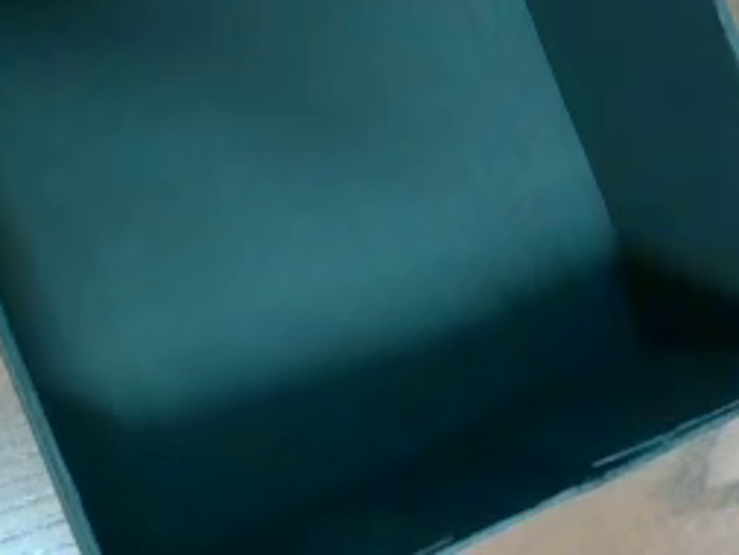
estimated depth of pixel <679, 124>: 287 mm.
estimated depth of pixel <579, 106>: 320 mm.
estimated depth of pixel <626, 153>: 309 mm.
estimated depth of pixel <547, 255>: 321 mm.
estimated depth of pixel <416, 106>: 308 mm.
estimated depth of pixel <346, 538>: 246 mm.
